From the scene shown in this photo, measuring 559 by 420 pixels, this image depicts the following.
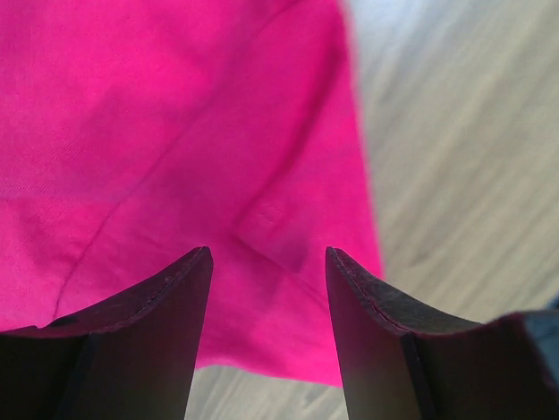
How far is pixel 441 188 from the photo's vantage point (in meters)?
0.17

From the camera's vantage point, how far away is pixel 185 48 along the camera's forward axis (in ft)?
0.42

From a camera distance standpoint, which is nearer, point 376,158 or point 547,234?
point 376,158

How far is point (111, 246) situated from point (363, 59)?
13.7 centimetres

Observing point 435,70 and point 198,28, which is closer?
point 198,28

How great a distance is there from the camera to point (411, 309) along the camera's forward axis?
80mm

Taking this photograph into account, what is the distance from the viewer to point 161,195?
153 mm

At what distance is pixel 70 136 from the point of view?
0.449 ft

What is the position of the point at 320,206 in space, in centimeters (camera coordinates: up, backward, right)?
(0.2, -16.5, 1.9)

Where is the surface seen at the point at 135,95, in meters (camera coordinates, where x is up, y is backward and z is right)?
(0.044, -0.134, -0.055)

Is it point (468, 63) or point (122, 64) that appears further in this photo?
point (468, 63)

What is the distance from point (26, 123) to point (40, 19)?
38mm

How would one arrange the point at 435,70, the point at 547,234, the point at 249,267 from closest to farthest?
the point at 435,70, the point at 249,267, the point at 547,234

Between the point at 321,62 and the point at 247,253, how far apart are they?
0.303 feet

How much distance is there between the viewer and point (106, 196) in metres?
0.15

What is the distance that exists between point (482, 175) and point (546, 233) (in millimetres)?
65

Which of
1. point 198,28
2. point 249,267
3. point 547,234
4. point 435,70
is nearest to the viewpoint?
point 198,28

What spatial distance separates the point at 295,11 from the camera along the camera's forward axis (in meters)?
0.13

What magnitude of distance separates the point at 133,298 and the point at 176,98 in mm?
81

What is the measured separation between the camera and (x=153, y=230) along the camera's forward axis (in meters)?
0.16

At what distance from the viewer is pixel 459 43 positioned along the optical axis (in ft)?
0.47

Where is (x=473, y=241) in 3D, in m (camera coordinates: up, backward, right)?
(-0.017, -0.192, 0.108)

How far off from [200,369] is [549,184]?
0.719 feet
